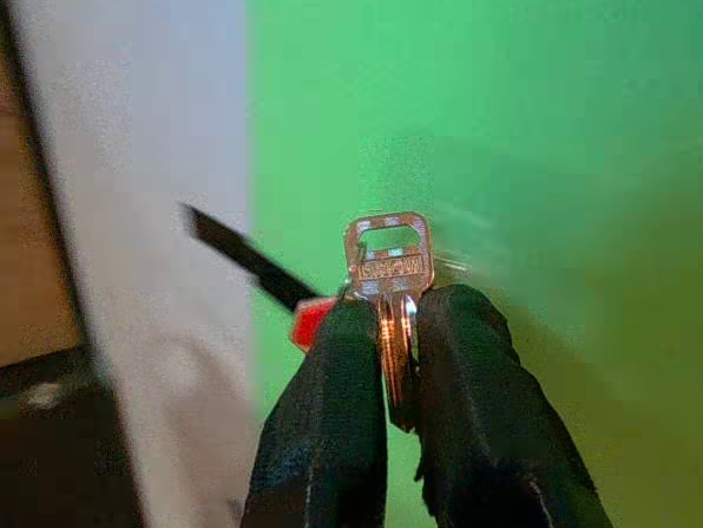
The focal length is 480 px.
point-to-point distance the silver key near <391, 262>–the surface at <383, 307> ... 0.4 inches.
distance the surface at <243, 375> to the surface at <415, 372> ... 6.2 inches.
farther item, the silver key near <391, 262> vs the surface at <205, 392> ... The surface at <205, 392>.
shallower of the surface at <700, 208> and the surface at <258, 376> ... The surface at <700, 208>.
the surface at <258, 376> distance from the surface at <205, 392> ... 3.5 inches.
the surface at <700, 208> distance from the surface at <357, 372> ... 2.3 inches.
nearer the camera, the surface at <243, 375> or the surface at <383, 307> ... The surface at <383, 307>.
